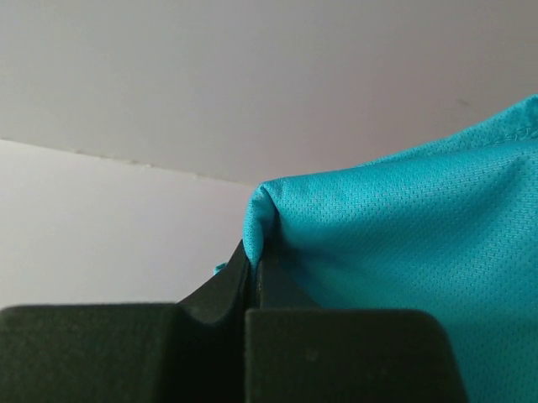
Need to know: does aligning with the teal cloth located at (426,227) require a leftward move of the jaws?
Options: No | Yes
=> No
